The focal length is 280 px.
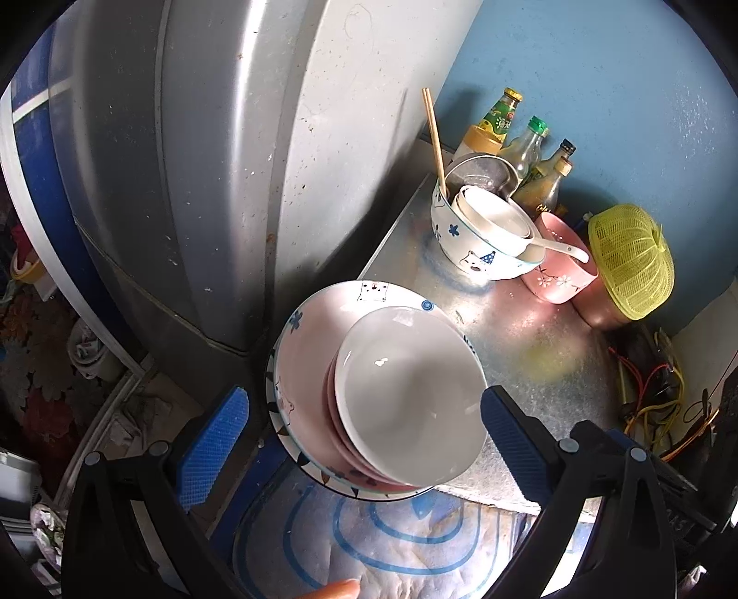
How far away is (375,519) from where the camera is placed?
0.198 metres

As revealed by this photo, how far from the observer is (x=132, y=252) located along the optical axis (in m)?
0.210

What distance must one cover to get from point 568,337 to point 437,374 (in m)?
0.392

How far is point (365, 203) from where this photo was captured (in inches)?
16.09

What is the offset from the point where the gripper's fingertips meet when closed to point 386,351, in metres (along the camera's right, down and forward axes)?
(0.012, -0.005, 0.056)

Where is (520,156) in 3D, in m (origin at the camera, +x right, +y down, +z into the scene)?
(0.267, -0.263, 0.393)

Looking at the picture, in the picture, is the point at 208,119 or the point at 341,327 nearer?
the point at 208,119

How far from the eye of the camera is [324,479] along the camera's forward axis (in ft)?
0.585

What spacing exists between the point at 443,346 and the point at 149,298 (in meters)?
0.328

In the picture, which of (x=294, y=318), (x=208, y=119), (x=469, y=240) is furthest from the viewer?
(x=469, y=240)

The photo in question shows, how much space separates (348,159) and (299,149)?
0.317ft

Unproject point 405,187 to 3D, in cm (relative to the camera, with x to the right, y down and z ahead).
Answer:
(8.7, -28.0, 62.3)

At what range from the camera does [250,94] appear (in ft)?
0.298

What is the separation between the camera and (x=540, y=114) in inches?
15.40

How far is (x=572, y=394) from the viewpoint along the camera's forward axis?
13.65 inches

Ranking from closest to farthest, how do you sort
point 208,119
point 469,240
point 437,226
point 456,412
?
point 208,119 < point 456,412 < point 469,240 < point 437,226

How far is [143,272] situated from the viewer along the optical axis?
230 mm

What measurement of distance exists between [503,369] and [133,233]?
1.433 ft

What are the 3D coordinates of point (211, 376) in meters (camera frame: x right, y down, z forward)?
(-0.246, 0.110, 0.388)

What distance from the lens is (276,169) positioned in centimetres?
15.0

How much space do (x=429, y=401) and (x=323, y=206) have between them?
19.6 centimetres

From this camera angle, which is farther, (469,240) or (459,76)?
(459,76)

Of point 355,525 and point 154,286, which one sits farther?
point 154,286

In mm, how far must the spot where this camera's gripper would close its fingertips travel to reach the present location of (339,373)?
16

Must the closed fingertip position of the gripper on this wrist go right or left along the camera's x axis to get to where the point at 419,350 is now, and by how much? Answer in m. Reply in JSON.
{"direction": "right", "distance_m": 0.036}

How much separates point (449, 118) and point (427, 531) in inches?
26.82

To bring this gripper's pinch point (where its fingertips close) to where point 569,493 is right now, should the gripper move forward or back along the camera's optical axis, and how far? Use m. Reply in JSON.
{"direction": "back", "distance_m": 0.087}
